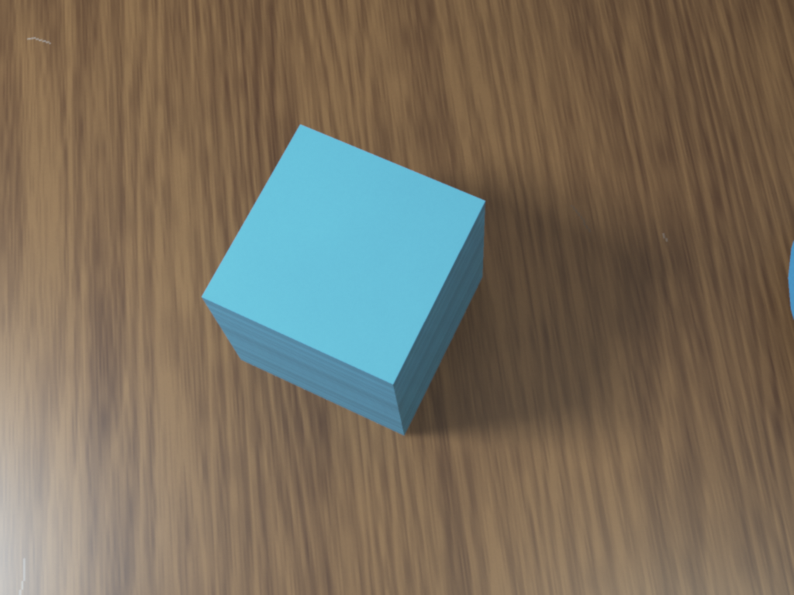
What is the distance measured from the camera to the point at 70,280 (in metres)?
0.326

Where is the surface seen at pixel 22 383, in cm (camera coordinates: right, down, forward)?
(-10.4, 2.4, 31.7)

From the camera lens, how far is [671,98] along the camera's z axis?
1.101ft

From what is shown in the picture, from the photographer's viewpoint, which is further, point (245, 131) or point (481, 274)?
point (245, 131)

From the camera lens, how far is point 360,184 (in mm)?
276

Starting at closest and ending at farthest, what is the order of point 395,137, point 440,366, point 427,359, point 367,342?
point 367,342 → point 427,359 → point 440,366 → point 395,137

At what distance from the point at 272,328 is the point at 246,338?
24 millimetres

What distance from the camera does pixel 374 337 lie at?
26.2 cm

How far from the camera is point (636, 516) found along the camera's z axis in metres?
0.294

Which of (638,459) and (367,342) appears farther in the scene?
(638,459)

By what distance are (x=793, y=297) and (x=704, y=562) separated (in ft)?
0.233

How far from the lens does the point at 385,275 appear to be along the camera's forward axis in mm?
268

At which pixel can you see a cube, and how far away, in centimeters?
[350,277], 26.8 centimeters

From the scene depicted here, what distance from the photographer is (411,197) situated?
0.274 m

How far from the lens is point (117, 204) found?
0.334 meters

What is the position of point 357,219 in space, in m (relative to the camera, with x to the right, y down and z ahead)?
(-0.009, -0.019, 0.273)

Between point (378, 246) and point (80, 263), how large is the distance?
10.4 centimetres

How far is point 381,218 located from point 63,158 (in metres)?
0.119
